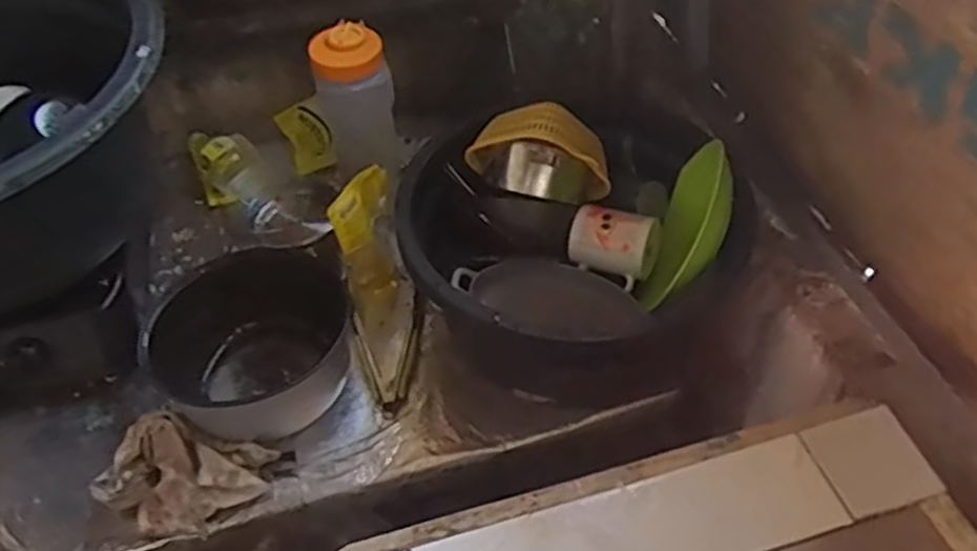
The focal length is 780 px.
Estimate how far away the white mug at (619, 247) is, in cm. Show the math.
Edge pixels: (569, 232), (658, 251)
Physical size ≈ 11.6 cm
Size in the image = √((658 − 569)² + (251 − 232)²) = 91 px
Depth = focal length × physical size / size in the image = 780 × 11.6 / 91 = 99.4 cm
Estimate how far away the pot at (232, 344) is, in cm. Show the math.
Edge pixels: (139, 346), (349, 344)
Physical size ≈ 26.0 cm
Size in the image = √((349 − 139)² + (346 − 344)²) = 210 px
Depth = focal length × physical size / size in the image = 780 × 26.0 / 210 = 96.6 cm
